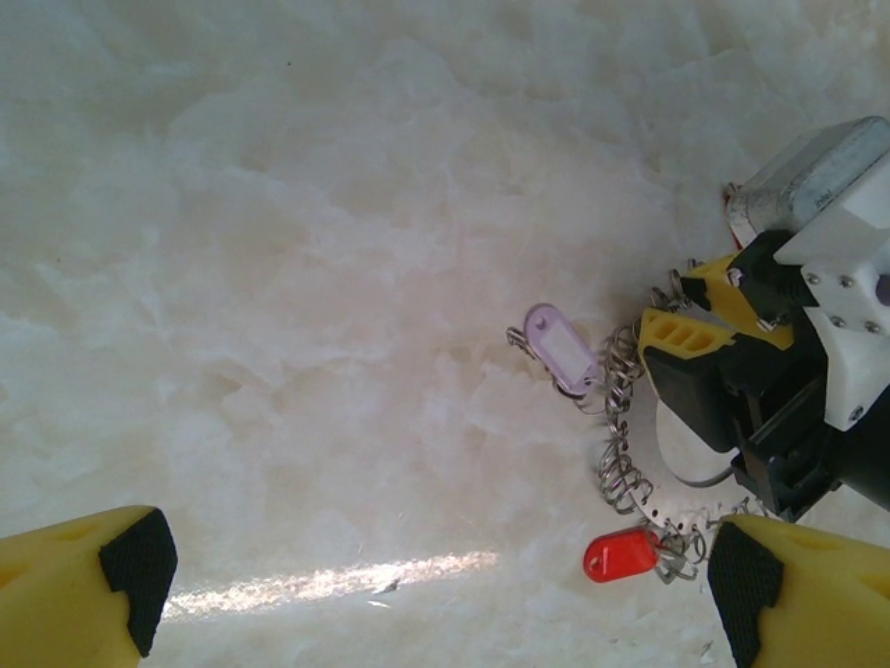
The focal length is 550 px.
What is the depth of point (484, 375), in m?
0.241
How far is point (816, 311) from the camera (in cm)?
14.4
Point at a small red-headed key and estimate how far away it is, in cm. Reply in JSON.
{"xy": [619, 555], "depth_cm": 27.8}
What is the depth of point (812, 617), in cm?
7.0
